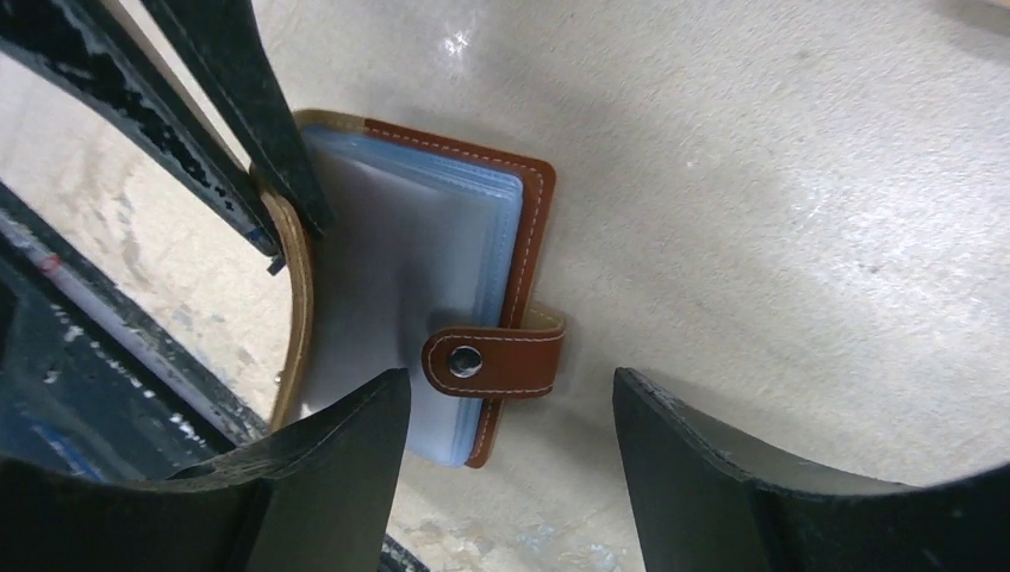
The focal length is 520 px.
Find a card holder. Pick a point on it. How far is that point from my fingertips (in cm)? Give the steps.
Where the fingertips would meet: pixel (508, 384), depth ≈ 14.8 cm
Card holder: pixel (422, 261), depth ≈ 13.8 cm
Ahead = object depth − fingertip depth = 13.8 − 14.8 = -1.0 cm
Right of the fingertips ≈ -2.3 cm
Down from the fingertips ≈ -3.5 cm
Distance = √(ahead² + right² + down²) = √((-1.0)² + (-2.3)² + (-3.5)²) = 4.3 cm
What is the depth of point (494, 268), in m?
0.137
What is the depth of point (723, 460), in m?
0.081
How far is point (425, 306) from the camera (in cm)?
14.2
